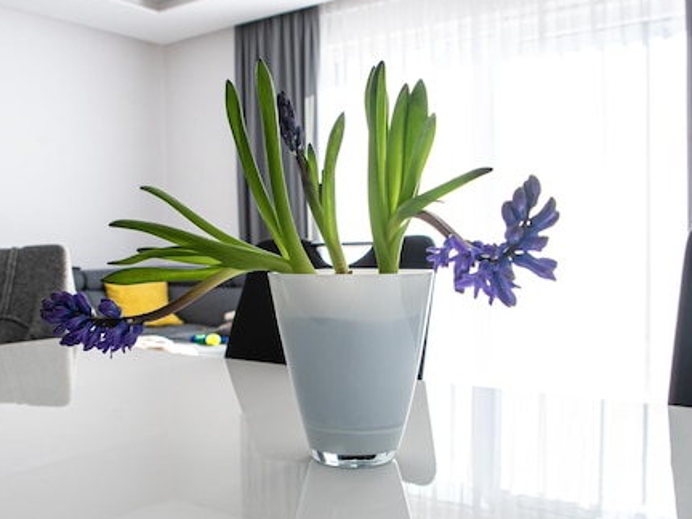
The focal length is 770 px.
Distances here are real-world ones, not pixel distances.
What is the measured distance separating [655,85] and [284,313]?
4.05m

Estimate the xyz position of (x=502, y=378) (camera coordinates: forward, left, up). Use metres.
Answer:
(4.54, -0.92, -0.71)

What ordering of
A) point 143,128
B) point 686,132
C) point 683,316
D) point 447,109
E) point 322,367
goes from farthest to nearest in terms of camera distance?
point 143,128 → point 447,109 → point 686,132 → point 683,316 → point 322,367

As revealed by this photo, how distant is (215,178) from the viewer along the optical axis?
604 centimetres

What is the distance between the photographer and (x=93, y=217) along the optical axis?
5737mm

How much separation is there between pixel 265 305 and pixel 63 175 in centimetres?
468

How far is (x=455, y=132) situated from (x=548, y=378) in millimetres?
1606

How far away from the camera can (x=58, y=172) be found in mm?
5483

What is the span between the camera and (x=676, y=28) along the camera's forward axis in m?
4.10

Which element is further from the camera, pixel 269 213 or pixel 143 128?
pixel 143 128

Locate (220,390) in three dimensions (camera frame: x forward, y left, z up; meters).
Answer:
(0.92, 0.15, -0.16)

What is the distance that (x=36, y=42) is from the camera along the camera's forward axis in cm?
536

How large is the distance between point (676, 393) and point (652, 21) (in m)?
3.67

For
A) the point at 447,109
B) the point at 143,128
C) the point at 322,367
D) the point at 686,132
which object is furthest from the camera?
the point at 143,128

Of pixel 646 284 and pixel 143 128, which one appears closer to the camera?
pixel 646 284

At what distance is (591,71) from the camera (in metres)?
4.31

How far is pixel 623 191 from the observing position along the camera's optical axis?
13.8ft

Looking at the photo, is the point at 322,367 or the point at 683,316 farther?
the point at 683,316

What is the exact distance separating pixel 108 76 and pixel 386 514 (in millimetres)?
5949

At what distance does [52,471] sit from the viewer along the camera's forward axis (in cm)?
56

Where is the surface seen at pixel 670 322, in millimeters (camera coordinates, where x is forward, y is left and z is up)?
(4041, -1689, -331)

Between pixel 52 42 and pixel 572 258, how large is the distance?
12.7ft

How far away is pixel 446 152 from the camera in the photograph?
4.88 meters
